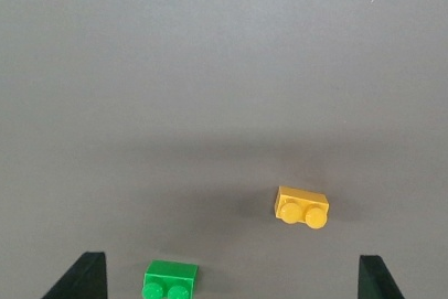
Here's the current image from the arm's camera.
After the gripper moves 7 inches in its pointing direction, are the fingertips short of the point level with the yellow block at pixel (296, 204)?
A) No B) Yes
B) Yes
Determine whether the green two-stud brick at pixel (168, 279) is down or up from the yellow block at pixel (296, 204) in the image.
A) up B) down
B) down
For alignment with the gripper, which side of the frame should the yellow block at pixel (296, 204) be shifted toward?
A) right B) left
B) left
